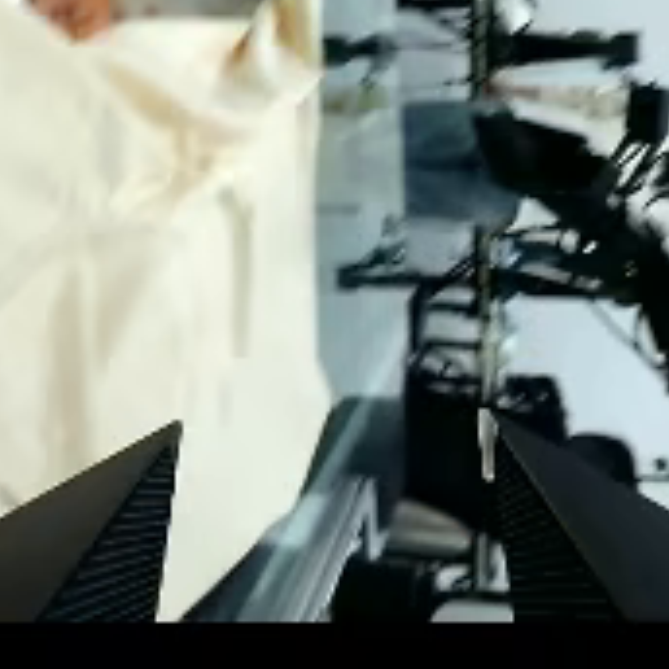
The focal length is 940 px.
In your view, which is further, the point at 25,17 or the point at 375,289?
the point at 375,289

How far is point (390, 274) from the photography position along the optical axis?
1163 mm

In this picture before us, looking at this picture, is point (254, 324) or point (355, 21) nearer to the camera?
point (254, 324)

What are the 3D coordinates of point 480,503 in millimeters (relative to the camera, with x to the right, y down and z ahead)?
(329, 382, 2123)

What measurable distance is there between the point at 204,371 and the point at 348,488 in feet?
1.554

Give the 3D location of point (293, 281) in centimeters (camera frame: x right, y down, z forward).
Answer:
(-3.1, -4.0, 71.3)

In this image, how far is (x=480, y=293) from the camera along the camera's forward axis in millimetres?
2704

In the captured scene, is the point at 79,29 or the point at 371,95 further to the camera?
the point at 371,95

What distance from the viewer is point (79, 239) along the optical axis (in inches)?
15.16

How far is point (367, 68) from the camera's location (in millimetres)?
996

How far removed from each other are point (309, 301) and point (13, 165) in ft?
1.426

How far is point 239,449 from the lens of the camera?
1.980 feet

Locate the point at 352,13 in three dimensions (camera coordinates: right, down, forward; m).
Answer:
(0.018, -0.321, 0.924)

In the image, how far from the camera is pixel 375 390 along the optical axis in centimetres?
110.2

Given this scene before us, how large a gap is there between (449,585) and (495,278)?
1.926 metres

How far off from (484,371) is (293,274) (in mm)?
2215

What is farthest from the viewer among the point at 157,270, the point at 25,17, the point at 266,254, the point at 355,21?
the point at 355,21

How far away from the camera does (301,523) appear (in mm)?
792

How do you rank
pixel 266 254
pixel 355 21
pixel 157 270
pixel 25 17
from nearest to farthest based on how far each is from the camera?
1. pixel 25 17
2. pixel 157 270
3. pixel 266 254
4. pixel 355 21

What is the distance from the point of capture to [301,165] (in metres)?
0.722

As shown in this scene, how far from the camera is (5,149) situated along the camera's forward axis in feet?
1.084

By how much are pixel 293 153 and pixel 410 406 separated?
1.439 m

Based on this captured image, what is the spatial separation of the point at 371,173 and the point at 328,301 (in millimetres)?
228
